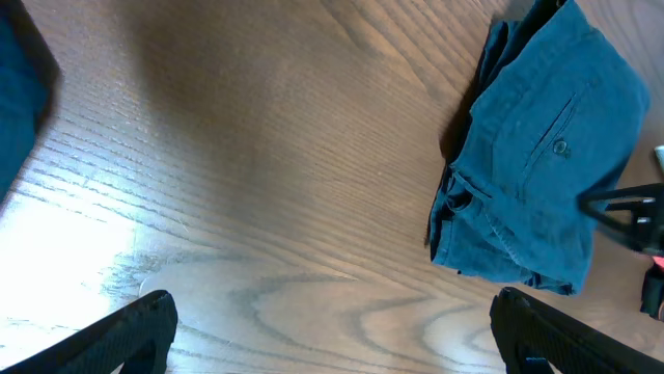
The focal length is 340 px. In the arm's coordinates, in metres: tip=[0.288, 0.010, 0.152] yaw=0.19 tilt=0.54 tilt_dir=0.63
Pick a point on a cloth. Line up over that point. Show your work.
Cloth: pixel (558, 109)
Spot straight below the gripper: (220, 185)
Offset right in the picture: about 0.320 m
Offset up in the picture: about 0.056 m
Picture right, in the arm's axes = (cos(yaw), sin(yaw)) = (cos(0.19), sin(0.19)) = (0.982, 0.189)
Picture up, in the arm's axes = (-sin(yaw), cos(yaw)) = (-0.189, 0.982)
Move = offset right * picture right + offset up * picture up = 0.320 * (0.982, 0.189) + 0.056 * (-0.189, 0.982) = (0.304, 0.115) m
New position = tip + move = (0.288, 0.010) + (0.304, 0.115) = (0.592, 0.125) m
Length of the move = sqrt(0.304^2 + 0.115^2) = 0.325 m
Lined up to begin with (within 0.02 m)? 0.325 >= 0.02, so no
